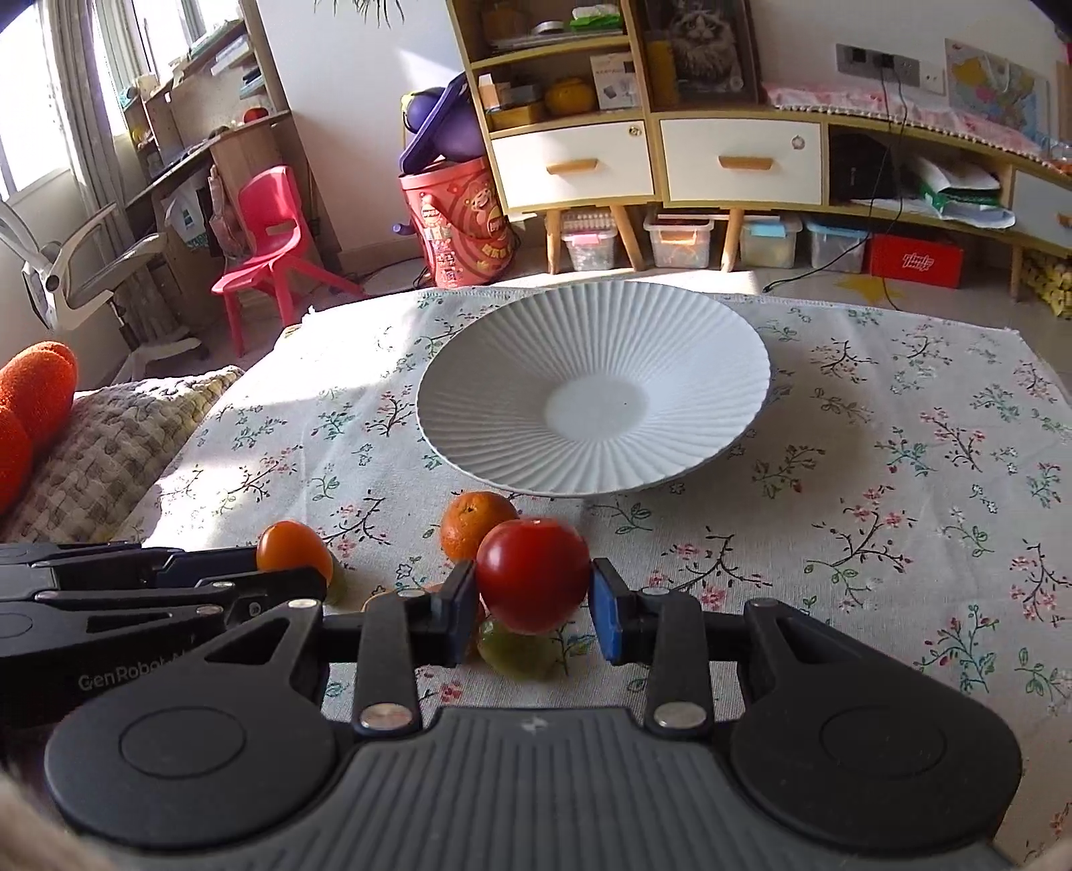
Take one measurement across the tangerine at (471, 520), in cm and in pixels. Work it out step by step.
Real span ≈ 3.9 cm
Opposite edges: (441, 550), (498, 494)
Span in pixels = sqrt((498 - 441)^2 + (550 - 494)^2) = 80 px
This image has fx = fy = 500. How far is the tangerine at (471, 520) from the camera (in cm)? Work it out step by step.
Distance = focal length * real span / span in pixels = 500 * 3.9 / 80 = 24.4 cm
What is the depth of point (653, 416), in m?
0.292
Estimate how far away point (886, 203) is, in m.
0.830
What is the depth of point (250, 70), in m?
1.187
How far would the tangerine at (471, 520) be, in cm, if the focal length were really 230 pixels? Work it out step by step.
Distance = focal length * real span / span in pixels = 230 * 3.9 / 80 = 11.2 cm
